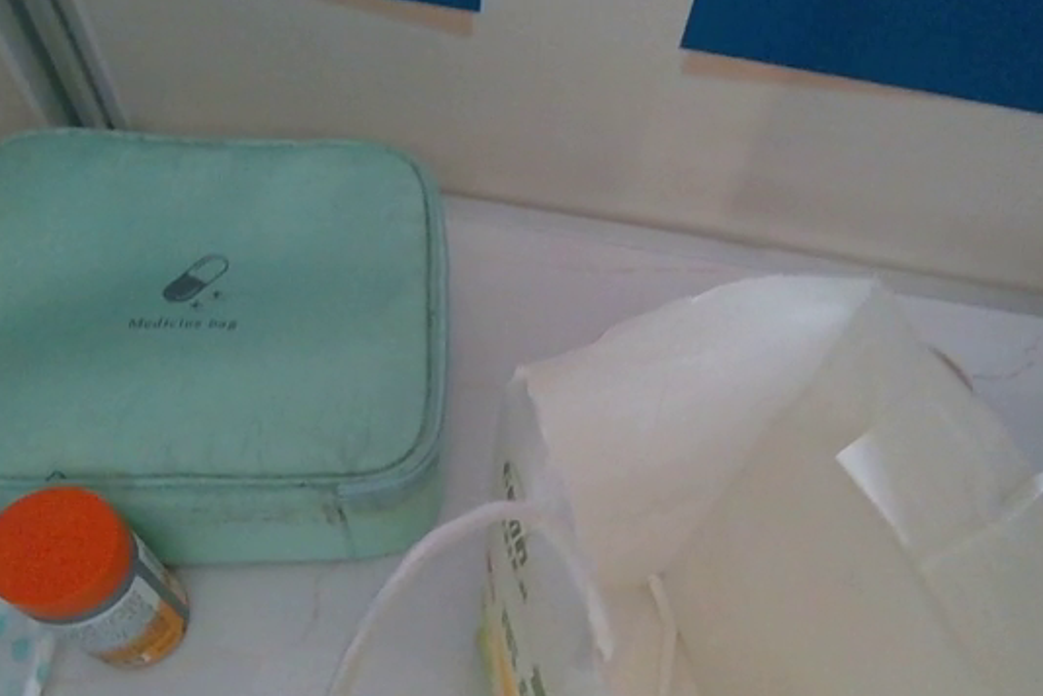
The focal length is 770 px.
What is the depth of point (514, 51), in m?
0.485
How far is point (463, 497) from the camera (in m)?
0.454
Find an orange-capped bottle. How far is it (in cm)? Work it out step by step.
Location: (63, 560)
Edges: (57, 629), (124, 523)
Apparent span = √((124 − 57)² + (629 − 523)²) = 125 px
Physical span ≈ 5.1 cm
Depth = focal length × physical span / apparent span = 770 × 5.1 / 125 = 31.4 cm
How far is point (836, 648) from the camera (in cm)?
28.0
